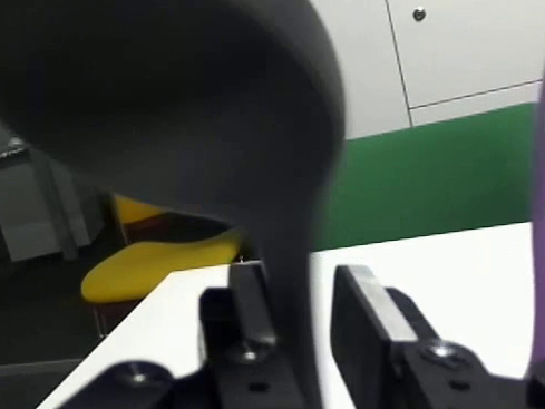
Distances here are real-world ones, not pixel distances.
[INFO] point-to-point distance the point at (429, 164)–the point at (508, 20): 0.36 m
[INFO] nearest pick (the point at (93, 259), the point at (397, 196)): The point at (397, 196)
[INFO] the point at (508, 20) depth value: 1.57 m
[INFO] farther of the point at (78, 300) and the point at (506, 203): The point at (78, 300)
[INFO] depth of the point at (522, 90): 1.60 m
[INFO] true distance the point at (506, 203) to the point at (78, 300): 2.46 m
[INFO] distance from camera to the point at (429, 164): 1.44 m
